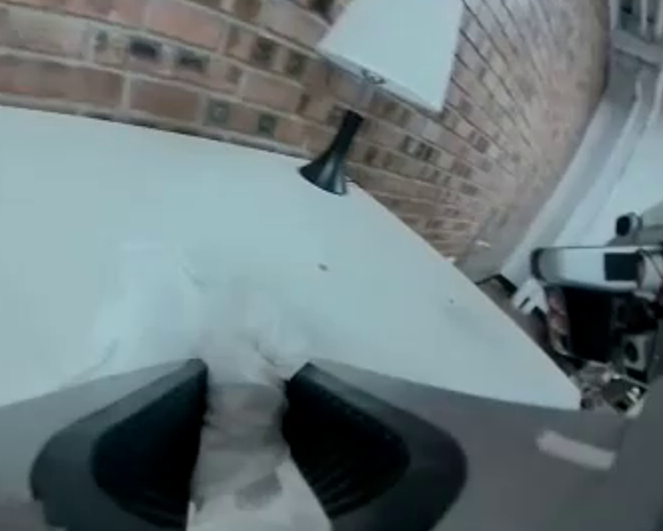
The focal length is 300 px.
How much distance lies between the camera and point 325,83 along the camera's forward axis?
1.715 ft

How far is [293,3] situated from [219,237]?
415 mm

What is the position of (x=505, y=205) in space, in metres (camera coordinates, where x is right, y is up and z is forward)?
(1.063, 0.323, 1.807)

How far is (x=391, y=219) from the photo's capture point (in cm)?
55.4

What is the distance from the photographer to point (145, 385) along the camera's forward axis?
80mm

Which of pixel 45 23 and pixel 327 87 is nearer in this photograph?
pixel 45 23

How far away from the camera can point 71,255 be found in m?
0.153

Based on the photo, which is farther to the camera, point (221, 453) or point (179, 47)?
point (179, 47)

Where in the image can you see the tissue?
[233,355]

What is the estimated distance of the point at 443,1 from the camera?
335 mm

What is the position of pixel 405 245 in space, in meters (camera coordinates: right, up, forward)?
(0.113, 0.029, 0.478)

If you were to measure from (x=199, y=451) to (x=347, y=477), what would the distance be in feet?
0.186

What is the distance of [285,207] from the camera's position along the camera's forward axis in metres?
0.376

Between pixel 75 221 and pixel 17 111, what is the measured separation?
258 millimetres

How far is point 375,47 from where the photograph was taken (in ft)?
1.149

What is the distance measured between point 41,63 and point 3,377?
1.318ft

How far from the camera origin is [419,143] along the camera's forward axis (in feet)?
2.779

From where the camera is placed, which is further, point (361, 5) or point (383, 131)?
point (383, 131)
